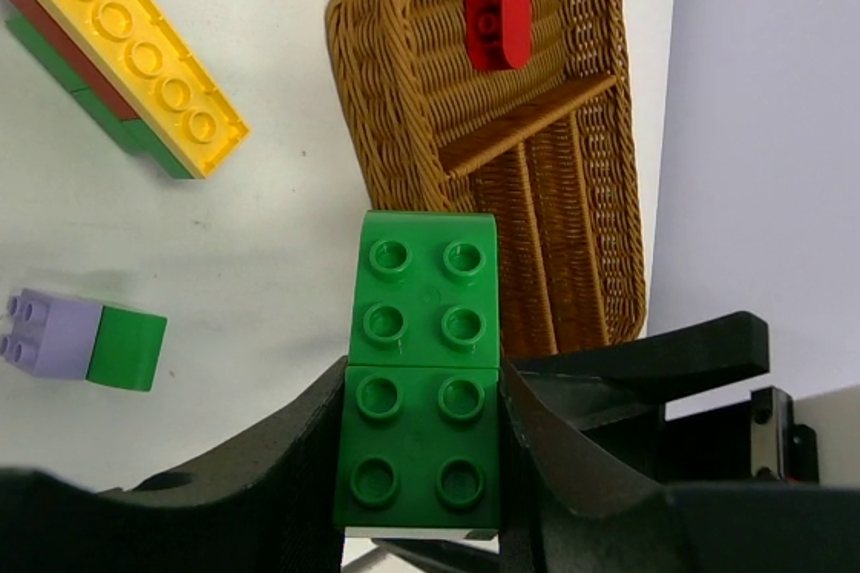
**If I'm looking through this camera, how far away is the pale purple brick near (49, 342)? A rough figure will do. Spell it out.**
Nine inches

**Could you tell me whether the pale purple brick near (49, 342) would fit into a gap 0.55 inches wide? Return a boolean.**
False

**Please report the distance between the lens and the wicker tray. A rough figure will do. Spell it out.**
Fifteen inches

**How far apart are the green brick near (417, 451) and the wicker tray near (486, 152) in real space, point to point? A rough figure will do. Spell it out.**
Twelve inches

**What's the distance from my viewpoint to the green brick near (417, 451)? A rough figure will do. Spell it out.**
Five inches

